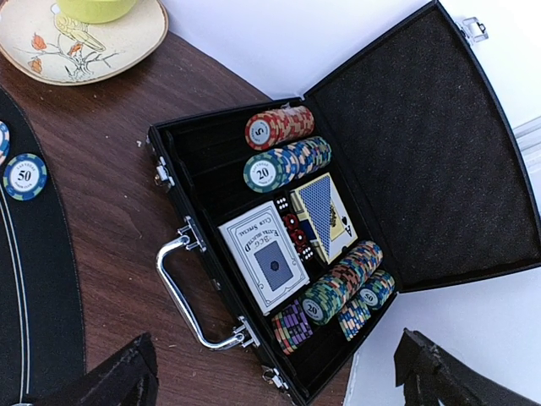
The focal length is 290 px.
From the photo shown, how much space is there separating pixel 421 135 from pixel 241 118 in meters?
0.20

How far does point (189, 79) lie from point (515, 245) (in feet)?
1.37

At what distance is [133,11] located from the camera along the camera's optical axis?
257 millimetres

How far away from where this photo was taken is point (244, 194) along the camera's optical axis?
287mm

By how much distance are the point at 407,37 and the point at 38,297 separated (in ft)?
1.34

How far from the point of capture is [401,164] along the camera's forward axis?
30.8 centimetres

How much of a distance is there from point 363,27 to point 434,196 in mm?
206

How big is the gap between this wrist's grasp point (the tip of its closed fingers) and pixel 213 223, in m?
0.15

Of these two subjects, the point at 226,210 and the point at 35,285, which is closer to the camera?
the point at 35,285

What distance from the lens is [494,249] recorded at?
0.842 feet

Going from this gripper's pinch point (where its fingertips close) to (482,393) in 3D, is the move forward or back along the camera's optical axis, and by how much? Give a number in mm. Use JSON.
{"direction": "back", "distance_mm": 45}

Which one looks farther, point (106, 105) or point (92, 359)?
point (106, 105)

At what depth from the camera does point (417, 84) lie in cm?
26.0

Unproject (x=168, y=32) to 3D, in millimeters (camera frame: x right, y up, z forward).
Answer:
(-134, 213, 304)

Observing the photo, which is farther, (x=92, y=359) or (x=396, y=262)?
(x=396, y=262)

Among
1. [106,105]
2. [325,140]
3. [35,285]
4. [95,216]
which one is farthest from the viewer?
[325,140]

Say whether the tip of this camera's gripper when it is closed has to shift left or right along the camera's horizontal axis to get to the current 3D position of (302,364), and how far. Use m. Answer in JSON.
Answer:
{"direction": "right", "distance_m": 0.025}

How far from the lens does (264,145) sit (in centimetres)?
30.2

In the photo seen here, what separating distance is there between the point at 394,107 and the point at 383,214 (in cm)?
13.3

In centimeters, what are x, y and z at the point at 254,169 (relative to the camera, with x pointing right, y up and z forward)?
(-2.0, 3.2, 29.0)

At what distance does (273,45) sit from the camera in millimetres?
312

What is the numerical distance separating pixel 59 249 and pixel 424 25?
1.273ft

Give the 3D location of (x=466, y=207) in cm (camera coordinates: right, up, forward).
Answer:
(21.2, -0.8, 27.0)

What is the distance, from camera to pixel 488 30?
20.4 centimetres

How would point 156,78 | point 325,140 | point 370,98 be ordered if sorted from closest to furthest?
point 156,78, point 370,98, point 325,140

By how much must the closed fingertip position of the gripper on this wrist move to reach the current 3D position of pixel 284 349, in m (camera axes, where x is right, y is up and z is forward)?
(0.007, -0.076, 0.136)

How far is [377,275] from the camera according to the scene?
329 millimetres
